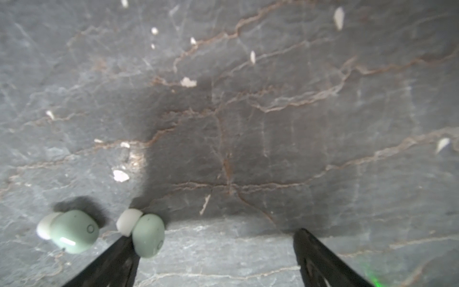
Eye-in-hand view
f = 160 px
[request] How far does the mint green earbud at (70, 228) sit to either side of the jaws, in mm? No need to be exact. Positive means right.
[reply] -72
